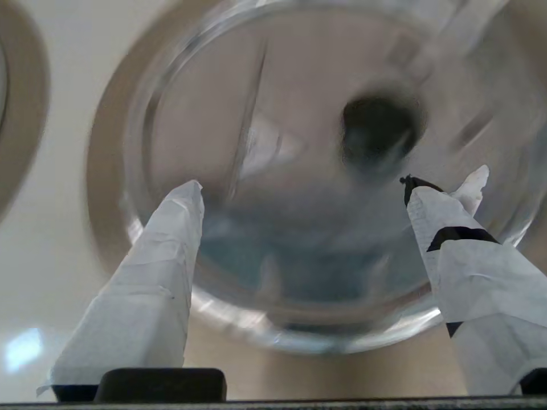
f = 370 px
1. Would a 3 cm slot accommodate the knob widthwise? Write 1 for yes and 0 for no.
0
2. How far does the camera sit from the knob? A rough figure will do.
About 22 cm
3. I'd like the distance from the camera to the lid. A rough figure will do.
About 23 cm
